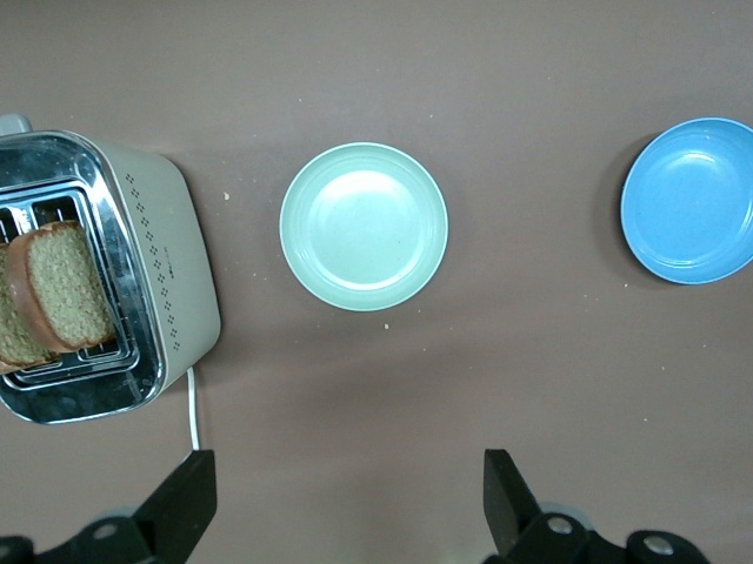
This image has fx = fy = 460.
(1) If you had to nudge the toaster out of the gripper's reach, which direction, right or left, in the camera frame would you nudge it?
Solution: left
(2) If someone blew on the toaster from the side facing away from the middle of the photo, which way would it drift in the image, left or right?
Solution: right
